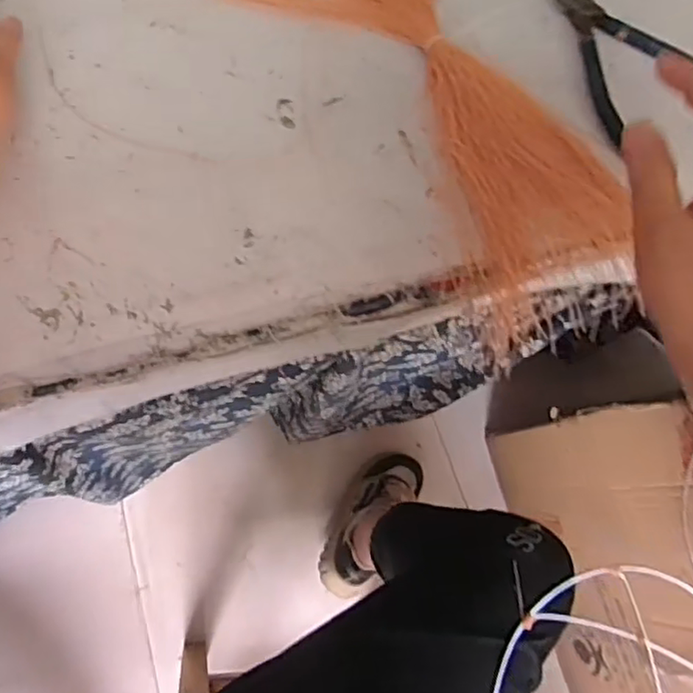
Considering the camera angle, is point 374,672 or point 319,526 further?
point 319,526

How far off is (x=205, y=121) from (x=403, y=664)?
2.342 ft

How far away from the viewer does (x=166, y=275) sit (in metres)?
0.337

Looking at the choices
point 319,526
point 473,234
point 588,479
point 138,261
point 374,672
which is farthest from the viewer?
point 319,526

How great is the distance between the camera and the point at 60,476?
55.1 centimetres

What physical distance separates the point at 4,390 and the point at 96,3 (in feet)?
0.947

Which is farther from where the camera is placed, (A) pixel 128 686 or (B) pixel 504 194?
(A) pixel 128 686

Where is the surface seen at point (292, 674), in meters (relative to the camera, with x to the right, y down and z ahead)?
(-0.084, 0.434, 0.847)

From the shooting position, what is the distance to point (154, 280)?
334mm

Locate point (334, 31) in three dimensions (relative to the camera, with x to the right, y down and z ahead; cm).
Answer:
(-1.0, -23.0, 40.6)

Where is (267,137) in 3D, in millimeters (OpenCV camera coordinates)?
(-54, -141, 377)

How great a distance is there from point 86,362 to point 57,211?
0.099 m

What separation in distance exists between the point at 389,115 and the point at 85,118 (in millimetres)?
208

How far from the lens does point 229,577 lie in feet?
3.485

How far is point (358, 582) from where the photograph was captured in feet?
3.217

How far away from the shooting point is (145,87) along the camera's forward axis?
37.2 centimetres

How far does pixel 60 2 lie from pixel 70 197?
0.542ft

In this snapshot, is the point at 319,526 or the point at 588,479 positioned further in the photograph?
the point at 319,526

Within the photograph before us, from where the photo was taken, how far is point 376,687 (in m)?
0.823

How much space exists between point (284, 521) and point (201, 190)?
84.6 centimetres

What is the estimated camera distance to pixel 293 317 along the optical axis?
0.353 metres

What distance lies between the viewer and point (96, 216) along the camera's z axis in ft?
1.106

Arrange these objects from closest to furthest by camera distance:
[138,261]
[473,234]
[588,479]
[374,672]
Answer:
[138,261] < [473,234] < [374,672] < [588,479]
